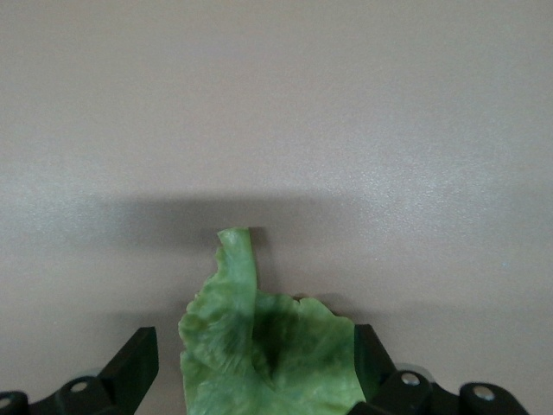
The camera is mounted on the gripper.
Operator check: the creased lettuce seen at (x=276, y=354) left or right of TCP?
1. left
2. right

2. right

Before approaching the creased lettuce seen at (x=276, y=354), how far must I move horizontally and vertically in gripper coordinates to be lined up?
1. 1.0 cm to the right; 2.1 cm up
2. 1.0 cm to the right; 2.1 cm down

2. 1.0 cm to the right; 2.1 cm down

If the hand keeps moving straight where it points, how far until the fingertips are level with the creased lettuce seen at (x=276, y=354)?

1.5 cm.

